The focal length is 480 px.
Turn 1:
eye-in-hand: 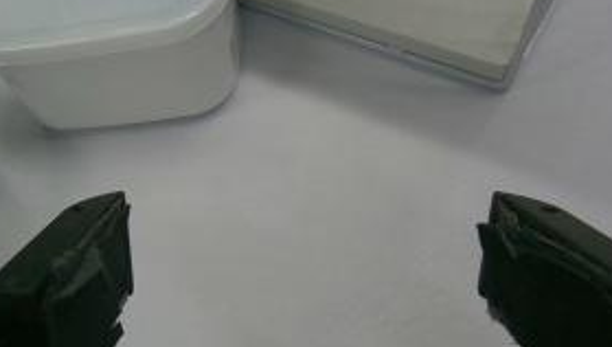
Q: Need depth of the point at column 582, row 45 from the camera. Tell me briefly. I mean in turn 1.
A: About 26.5 centimeters from the camera.
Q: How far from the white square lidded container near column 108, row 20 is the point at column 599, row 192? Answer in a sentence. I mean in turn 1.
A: My estimate is 22.4 centimeters.
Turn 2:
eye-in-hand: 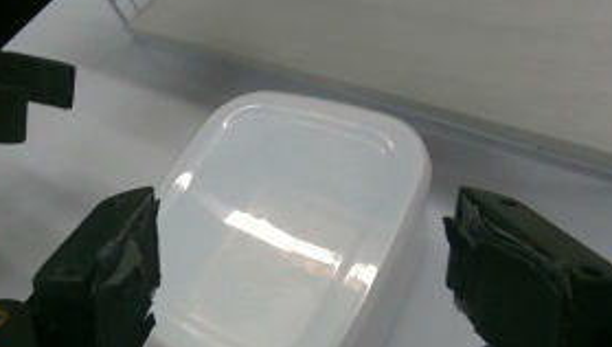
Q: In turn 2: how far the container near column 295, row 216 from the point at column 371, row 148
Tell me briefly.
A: About 4.2 centimeters, straight-line.
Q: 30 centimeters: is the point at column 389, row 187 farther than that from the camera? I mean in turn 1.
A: No
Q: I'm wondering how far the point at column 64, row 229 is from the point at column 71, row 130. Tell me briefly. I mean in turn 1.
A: Around 20.0 centimeters.
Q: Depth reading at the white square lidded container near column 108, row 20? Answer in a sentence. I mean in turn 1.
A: It's 20.3 centimeters away.
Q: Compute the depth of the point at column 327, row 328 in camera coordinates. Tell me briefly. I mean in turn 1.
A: 18.6 centimeters, roughly.
